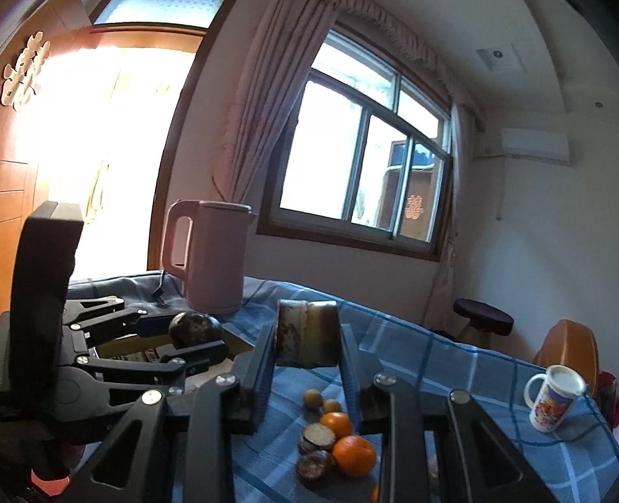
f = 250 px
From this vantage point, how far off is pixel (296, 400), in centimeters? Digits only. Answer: 28.0
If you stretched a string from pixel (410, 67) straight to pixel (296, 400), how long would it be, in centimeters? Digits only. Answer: 226.7
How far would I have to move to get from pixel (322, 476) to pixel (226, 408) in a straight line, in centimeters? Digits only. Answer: 17.1
